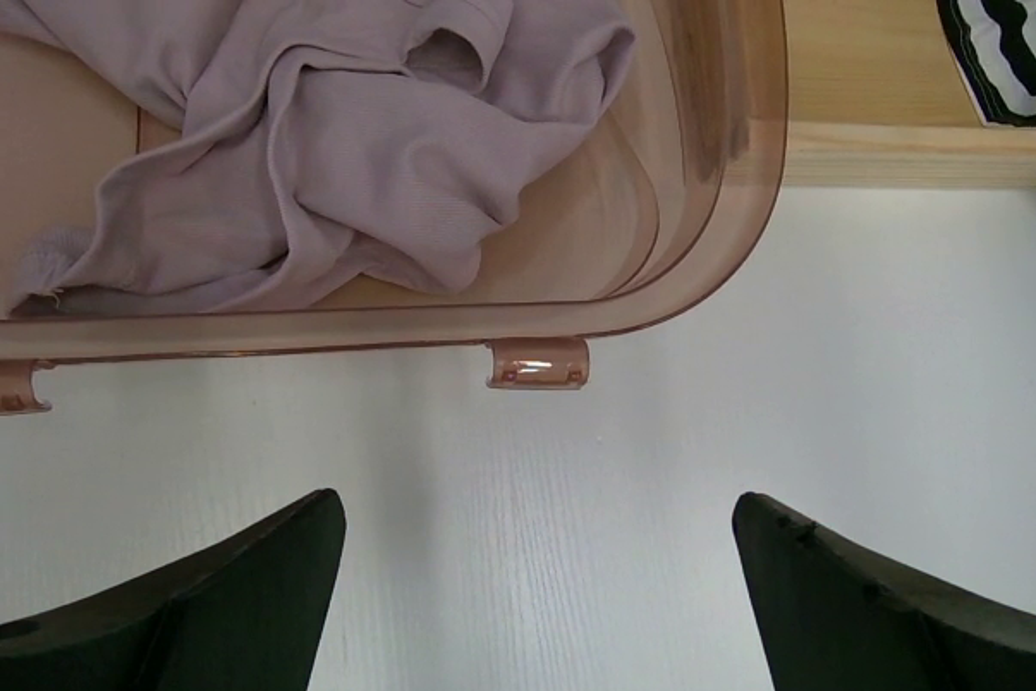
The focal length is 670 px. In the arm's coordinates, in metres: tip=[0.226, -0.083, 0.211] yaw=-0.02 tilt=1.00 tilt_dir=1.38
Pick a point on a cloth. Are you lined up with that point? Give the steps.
Cloth: at (368, 136)
Where the gripper would land, going straight down: (444, 499)
Gap right in the image ≈ -0.045 m
Gap up in the image ≈ 0.156 m
Image right, in the arm's axes = (cos(yaw), sin(yaw)) = (cos(-0.02), sin(-0.02)) = (1.000, -0.020)
Image up, in the arm's axes = (-sin(yaw), cos(yaw)) = (0.020, 1.000)
Move = gap right · image right + gap up · image up = -0.045 · (1.000, -0.020) + 0.156 · (0.020, 1.000) = (-0.042, 0.157) m
Goal = tip + move = (0.226, -0.083) + (-0.042, 0.157) = (0.184, 0.074) m
Length of the move = √((-0.042)² + 0.157²) = 0.163 m
Lined up (within 0.02 m)? 0.163 ≥ 0.02, so no
